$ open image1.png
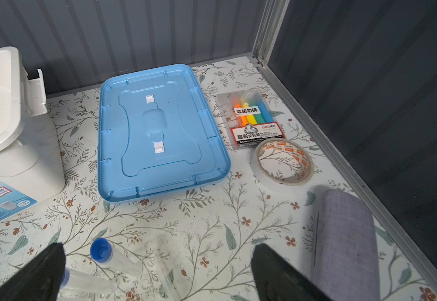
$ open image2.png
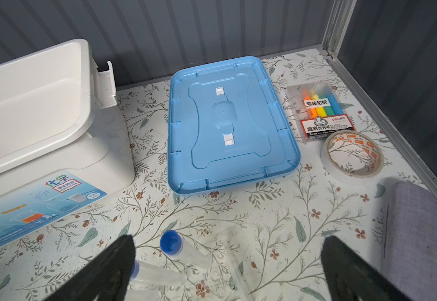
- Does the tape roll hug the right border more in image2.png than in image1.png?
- yes
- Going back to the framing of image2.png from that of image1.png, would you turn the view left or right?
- left
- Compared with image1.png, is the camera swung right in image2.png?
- no
